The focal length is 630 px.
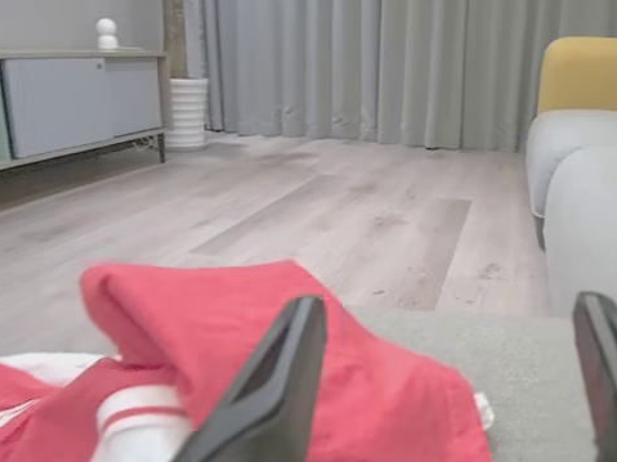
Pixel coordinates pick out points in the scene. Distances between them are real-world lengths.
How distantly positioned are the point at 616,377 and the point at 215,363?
18.6 cm

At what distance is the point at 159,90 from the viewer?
3017 mm

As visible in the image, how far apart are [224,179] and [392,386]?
2540 mm

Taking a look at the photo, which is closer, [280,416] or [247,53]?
[280,416]

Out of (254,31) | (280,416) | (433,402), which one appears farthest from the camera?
(254,31)

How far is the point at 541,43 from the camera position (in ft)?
11.275

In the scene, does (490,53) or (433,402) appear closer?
(433,402)

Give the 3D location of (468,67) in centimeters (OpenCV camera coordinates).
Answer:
(92.4, -95.1, 359.9)

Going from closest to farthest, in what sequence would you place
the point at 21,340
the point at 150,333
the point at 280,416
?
the point at 280,416, the point at 150,333, the point at 21,340

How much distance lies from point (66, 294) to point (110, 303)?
1.396m

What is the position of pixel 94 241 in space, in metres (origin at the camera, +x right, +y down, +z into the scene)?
(-0.594, 0.034, 1.967)

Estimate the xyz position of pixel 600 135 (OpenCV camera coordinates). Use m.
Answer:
(0.847, -0.283, 1.727)

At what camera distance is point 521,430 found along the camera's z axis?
1.052 feet

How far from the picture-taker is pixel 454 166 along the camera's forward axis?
3.163 meters

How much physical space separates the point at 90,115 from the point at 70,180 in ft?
1.018

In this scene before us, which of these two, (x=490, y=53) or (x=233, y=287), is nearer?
(x=233, y=287)

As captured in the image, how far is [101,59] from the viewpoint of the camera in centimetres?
263.3

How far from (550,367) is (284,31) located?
3.731m

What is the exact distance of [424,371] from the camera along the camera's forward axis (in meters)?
0.311

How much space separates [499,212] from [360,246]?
2.150 feet

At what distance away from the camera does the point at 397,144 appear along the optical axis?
381.3 cm

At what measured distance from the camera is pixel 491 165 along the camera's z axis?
3174 mm

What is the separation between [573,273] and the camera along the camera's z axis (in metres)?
0.892
